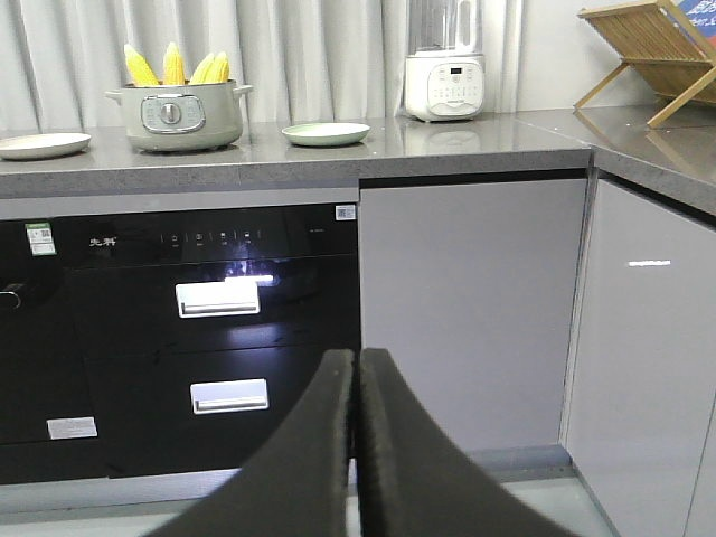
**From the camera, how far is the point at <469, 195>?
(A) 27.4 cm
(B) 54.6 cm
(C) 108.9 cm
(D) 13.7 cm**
(C) 108.9 cm

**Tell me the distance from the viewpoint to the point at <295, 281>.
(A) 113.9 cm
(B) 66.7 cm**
(A) 113.9 cm

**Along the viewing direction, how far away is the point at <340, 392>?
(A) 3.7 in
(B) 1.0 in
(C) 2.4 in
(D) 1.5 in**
(A) 3.7 in

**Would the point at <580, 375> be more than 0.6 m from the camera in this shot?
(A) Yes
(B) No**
(A) Yes

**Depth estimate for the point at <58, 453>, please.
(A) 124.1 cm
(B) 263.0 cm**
(A) 124.1 cm

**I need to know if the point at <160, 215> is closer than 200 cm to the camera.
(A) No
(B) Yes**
(B) Yes

